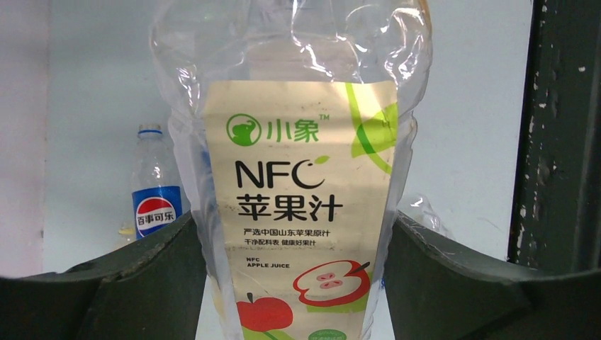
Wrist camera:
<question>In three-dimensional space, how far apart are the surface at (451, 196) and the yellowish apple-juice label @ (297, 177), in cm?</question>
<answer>25.3 centimetres</answer>
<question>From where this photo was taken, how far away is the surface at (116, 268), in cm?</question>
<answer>7.3 centimetres</answer>
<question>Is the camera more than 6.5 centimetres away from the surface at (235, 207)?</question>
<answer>Yes</answer>
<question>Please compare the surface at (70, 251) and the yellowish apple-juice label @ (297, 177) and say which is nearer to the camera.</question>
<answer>The yellowish apple-juice label @ (297, 177)</answer>
